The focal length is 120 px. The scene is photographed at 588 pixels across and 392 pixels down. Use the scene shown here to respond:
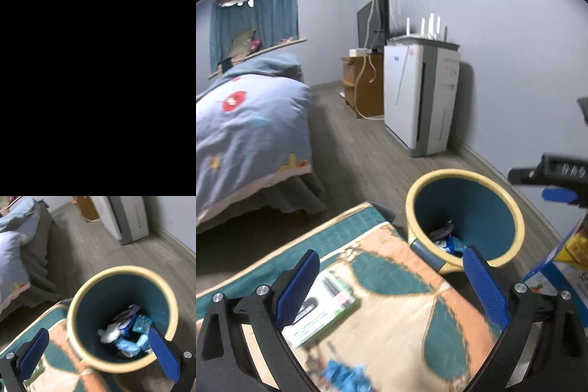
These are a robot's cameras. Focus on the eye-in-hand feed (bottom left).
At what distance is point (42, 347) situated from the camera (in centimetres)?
9.2

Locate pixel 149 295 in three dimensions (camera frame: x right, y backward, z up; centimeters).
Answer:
(15.1, -34.5, -0.5)

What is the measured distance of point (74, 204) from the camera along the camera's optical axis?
1069 millimetres

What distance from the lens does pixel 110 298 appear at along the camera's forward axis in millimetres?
399

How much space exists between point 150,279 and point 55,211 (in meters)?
2.868

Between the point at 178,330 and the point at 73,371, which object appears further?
the point at 178,330

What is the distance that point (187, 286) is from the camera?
1.570ft

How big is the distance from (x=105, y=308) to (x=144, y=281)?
16.9cm

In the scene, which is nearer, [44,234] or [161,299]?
[161,299]

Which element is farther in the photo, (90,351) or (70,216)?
(70,216)

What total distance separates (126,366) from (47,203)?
3.072 meters

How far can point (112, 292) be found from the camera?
383 millimetres

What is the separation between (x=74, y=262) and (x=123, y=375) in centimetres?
77.1

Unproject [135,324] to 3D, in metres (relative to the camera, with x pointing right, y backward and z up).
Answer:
(0.131, -0.408, -0.106)

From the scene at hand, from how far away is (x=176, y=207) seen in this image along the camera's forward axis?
1.291ft

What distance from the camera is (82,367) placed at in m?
0.254

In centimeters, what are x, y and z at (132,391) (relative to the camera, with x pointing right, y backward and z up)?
(12.9, -34.9, -36.9)

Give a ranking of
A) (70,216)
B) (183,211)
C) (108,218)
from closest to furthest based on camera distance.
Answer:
1. (183,211)
2. (108,218)
3. (70,216)

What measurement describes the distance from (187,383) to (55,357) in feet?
1.079

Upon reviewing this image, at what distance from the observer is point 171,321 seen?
21.1cm

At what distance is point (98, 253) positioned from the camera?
826mm

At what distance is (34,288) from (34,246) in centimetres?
34.1

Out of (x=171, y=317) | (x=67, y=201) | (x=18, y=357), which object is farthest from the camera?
(x=67, y=201)
